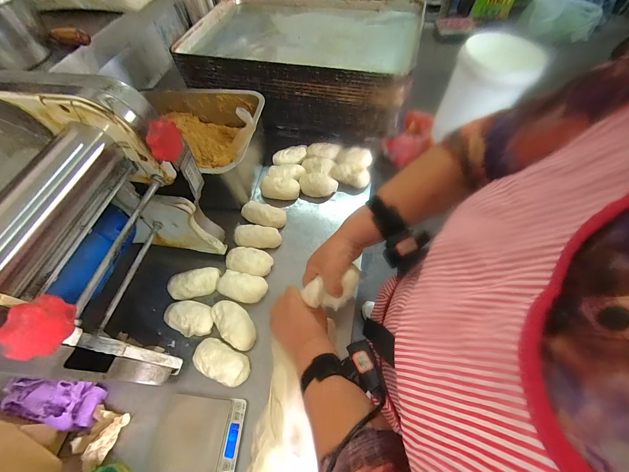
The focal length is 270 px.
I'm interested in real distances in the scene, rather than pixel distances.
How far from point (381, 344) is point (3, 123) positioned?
0.579 meters

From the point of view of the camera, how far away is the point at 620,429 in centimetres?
12.2

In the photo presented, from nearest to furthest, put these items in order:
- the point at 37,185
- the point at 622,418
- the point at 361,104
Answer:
the point at 622,418
the point at 37,185
the point at 361,104

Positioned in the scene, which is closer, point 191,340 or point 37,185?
point 37,185

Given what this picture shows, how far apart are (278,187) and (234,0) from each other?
69.1 cm

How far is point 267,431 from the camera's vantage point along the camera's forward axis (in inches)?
14.76

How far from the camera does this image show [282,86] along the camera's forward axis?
2.158 feet

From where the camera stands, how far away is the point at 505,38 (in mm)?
1278

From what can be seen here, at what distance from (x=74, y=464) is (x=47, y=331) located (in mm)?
356

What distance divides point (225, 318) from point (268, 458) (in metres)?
0.213

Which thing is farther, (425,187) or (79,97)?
(425,187)

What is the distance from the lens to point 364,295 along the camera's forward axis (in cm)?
132.8

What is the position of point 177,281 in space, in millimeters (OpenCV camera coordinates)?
(-262, 86, 519)

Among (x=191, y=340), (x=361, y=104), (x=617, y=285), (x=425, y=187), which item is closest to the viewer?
(x=617, y=285)

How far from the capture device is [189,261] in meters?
0.638

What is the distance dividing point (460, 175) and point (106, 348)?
0.474m

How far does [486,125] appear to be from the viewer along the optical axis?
0.316 m

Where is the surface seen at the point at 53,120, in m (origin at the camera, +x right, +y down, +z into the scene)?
(-0.283, -0.125, 0.293)

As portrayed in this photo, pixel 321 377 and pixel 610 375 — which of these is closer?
pixel 610 375

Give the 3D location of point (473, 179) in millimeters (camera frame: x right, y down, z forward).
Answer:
(195, -70, 332)

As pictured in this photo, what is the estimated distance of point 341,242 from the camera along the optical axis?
1.288ft

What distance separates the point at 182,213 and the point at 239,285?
0.533 ft

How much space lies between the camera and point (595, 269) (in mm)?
160
